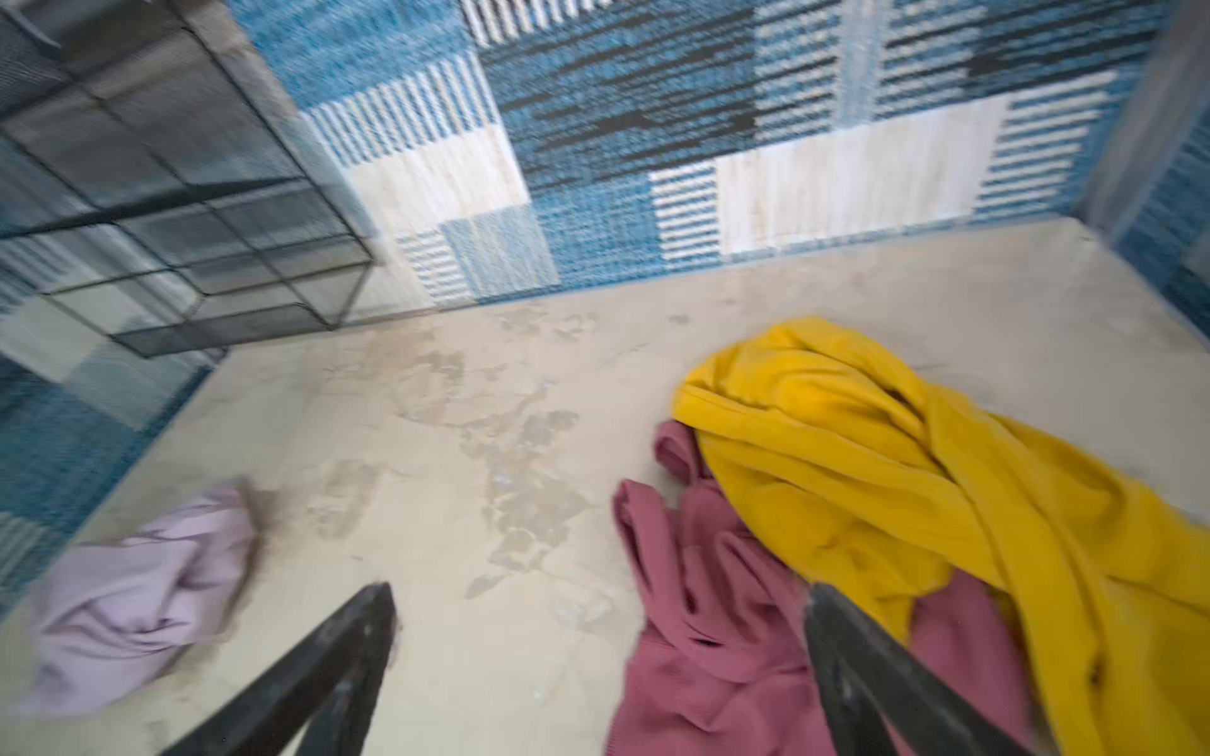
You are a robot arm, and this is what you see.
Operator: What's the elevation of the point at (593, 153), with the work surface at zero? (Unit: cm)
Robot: 13.6 centimetres
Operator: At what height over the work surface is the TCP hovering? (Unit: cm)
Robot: 22.1 centimetres
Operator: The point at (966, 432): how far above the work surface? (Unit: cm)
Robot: 8.9 centimetres
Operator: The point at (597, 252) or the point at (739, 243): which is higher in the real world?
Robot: the point at (597, 252)
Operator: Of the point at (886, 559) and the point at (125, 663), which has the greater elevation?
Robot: the point at (886, 559)
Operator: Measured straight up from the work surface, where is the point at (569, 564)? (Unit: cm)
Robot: 0.0 centimetres
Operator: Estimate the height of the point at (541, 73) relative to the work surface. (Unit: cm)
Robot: 21.6 centimetres
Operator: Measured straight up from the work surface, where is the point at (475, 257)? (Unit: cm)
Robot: 5.0 centimetres
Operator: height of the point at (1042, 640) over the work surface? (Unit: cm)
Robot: 7.4 centimetres
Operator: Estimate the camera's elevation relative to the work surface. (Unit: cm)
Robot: 32.0 centimetres
